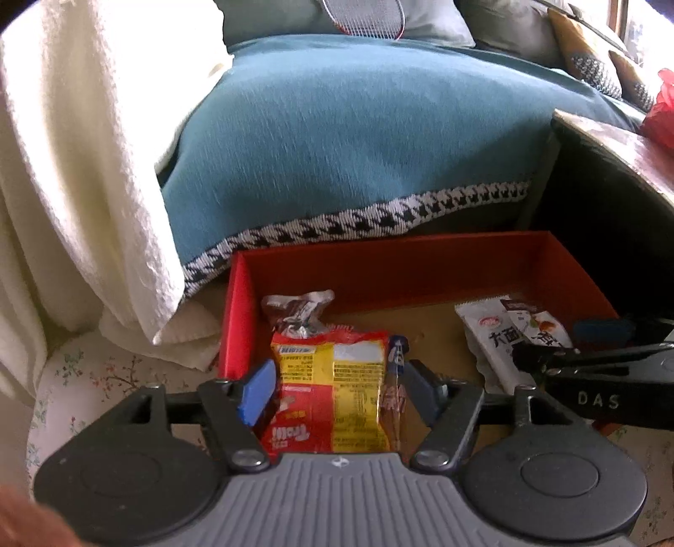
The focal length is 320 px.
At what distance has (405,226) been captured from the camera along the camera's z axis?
22.3 cm

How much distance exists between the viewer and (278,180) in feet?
0.623

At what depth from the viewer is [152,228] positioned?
14.2 centimetres

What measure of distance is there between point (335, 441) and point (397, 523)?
11.9 centimetres

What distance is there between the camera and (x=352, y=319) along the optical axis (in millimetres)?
263

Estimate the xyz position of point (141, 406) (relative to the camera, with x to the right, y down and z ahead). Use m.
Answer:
(-0.059, 0.034, 0.076)

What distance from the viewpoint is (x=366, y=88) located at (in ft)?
0.640

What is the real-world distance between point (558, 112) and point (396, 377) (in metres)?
0.305

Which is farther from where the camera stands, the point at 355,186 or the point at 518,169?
the point at 518,169

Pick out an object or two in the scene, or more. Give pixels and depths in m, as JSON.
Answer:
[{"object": "yellow-red packet", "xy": [333, 391], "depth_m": 0.171}]

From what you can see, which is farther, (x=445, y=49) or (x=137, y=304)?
(x=445, y=49)

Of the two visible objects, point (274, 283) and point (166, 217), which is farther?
point (274, 283)

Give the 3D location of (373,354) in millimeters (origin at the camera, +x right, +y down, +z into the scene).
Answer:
(21, 39, 196)

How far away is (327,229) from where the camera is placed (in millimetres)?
217

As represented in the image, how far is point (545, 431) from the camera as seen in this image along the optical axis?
0.061m

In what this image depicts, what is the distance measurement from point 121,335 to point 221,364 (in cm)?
15.5

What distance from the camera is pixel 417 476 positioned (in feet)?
0.179

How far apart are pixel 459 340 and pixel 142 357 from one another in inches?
10.63
